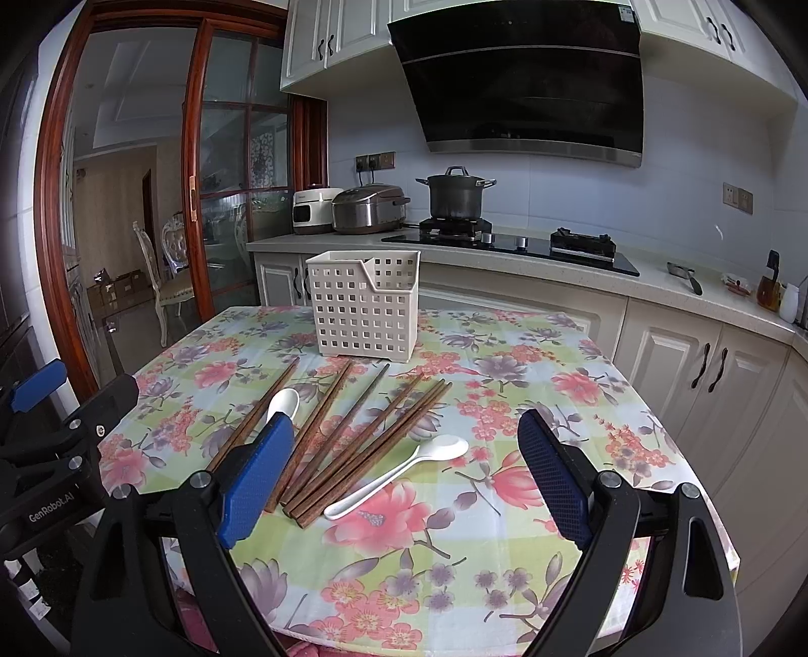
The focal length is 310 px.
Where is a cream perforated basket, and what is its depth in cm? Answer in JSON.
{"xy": [365, 306], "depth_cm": 41.9}
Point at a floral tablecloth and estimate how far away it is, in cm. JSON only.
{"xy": [505, 404], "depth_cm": 35.5}
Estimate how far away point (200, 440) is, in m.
0.281
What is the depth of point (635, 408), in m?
0.323
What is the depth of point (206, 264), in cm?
130.8
